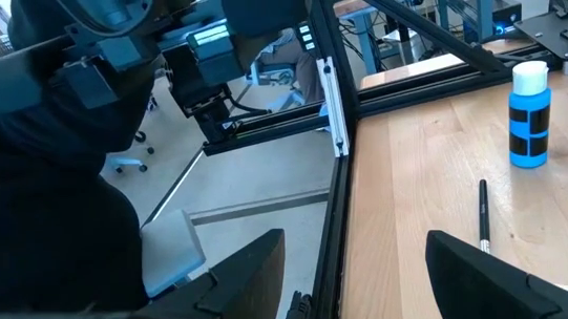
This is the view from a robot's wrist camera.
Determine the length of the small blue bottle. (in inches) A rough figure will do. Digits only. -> 4
